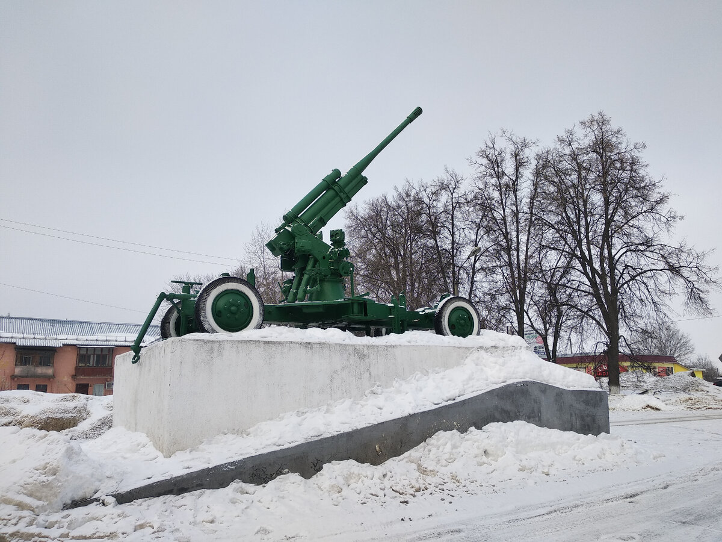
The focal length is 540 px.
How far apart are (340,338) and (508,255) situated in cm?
1616

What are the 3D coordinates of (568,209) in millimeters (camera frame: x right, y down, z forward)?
(8505, -2506, 22250)

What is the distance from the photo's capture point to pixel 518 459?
6867 mm

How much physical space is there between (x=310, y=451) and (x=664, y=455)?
18.5 ft

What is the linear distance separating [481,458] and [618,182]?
1787cm

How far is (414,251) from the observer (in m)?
25.3

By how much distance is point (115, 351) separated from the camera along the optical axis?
3459 centimetres

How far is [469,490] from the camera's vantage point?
6004mm

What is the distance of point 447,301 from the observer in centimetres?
941

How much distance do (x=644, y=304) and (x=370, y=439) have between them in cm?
1759

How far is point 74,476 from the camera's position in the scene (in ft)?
15.7

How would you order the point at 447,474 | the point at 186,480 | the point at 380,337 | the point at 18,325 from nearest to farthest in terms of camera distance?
the point at 186,480 → the point at 447,474 → the point at 380,337 → the point at 18,325

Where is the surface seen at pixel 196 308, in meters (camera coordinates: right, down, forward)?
(-2.01, 0.45, 6.63)

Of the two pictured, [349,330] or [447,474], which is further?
[349,330]

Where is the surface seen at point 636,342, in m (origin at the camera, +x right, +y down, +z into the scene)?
(10.45, 2.70, 20.53)

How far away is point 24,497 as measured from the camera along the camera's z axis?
4.46 metres

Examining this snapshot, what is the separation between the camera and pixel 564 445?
7703 mm

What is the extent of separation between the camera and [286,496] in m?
5.39

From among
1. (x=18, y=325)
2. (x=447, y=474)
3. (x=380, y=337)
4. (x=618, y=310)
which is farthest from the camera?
(x=18, y=325)

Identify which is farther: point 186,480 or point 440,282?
point 440,282

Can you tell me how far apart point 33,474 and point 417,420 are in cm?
415

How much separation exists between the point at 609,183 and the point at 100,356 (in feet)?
100
